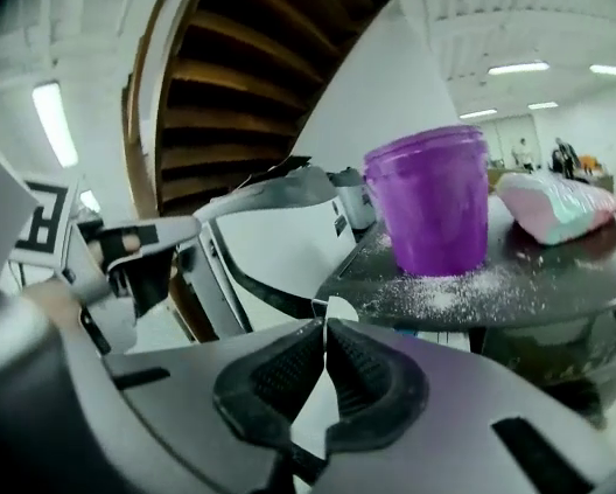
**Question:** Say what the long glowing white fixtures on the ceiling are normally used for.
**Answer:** They are normally used for lighting up a room.

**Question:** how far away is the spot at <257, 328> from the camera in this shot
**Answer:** Roughly 56.6 cm

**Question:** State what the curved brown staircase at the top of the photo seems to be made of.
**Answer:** It seems to be made of wood.

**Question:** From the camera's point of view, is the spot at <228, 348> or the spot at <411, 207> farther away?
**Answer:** The spot at <411, 207>

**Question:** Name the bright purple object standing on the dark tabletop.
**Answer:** a bucket

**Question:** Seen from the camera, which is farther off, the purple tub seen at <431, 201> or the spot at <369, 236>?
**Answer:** The spot at <369, 236>

